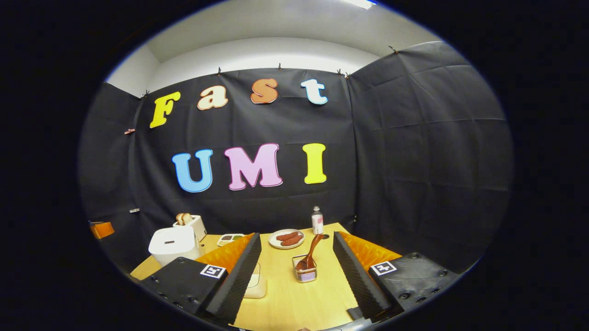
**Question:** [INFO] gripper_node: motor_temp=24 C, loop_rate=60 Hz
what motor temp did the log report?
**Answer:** 24 C

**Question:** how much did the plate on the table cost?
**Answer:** Can't tell the plate's price from a photo.

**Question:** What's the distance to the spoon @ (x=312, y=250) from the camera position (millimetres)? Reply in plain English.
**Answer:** 427 millimetres.

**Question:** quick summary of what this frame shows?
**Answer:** A fisheye view over a gripper's jaws of a wooden table with a plate of sausage-like food, a bottle and other kitchen-type items, in front of black curtains with colourful letters spelling "Fast UMI".

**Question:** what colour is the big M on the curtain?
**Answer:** Pink / light purple

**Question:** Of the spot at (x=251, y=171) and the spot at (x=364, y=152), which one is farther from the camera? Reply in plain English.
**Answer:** The spot at (x=364, y=152) lies farther out.

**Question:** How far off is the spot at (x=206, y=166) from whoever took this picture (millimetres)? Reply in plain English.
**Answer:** Looks like 826 millimetres.

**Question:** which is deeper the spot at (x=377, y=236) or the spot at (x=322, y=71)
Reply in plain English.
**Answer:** The more distant is the spot at (x=322, y=71).

